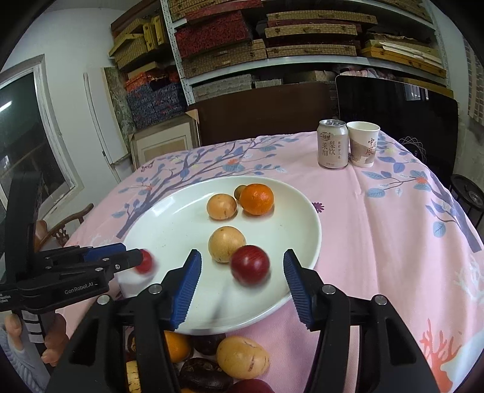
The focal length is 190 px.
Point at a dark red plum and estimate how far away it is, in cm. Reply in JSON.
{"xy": [250, 264], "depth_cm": 15.9}
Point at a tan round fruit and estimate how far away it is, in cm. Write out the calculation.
Pixel: (221, 206)
Edge pixels: (206, 207), (237, 207)
Size in the image = 237 - 206 = 31 px
Actual size: about 4.5 cm
Distance = focal length * actual size / size in the image = 190 * 4.5 / 31 = 27.6 cm
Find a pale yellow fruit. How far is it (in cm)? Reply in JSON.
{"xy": [227, 243], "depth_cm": 19.1}
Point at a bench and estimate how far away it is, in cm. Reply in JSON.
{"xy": [378, 227], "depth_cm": 19.7}
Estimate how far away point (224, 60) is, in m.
0.84
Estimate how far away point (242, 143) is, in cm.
52.5
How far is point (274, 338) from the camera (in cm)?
13.6
